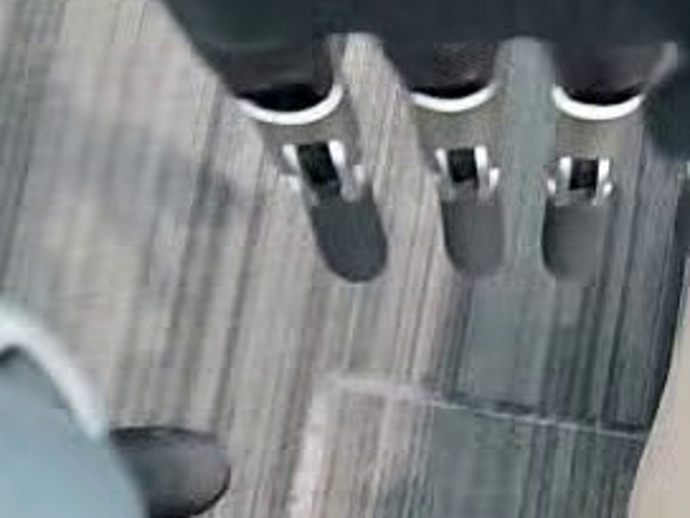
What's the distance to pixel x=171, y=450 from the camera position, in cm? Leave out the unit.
51.9
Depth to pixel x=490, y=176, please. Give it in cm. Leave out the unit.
16.2
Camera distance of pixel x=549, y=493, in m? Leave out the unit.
0.590
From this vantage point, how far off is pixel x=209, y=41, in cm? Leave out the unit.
10.2
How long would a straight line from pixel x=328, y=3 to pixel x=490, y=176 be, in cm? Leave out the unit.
7.9
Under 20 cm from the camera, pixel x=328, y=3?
yes
